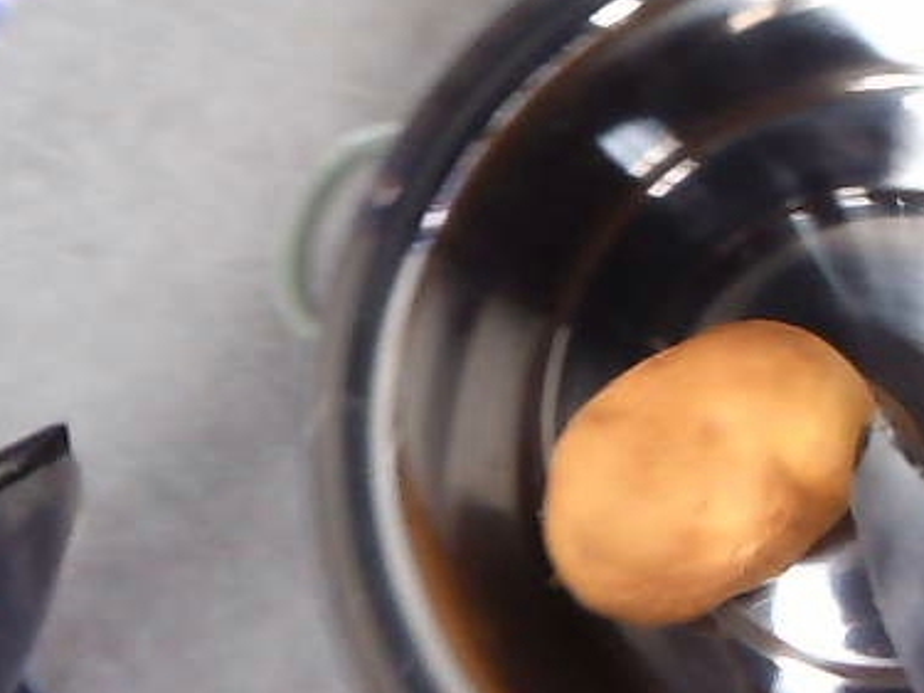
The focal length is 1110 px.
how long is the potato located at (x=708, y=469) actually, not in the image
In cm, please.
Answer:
8.9 cm
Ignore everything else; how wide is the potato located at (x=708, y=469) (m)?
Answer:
0.059 m
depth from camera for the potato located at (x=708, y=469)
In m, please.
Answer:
0.257 m
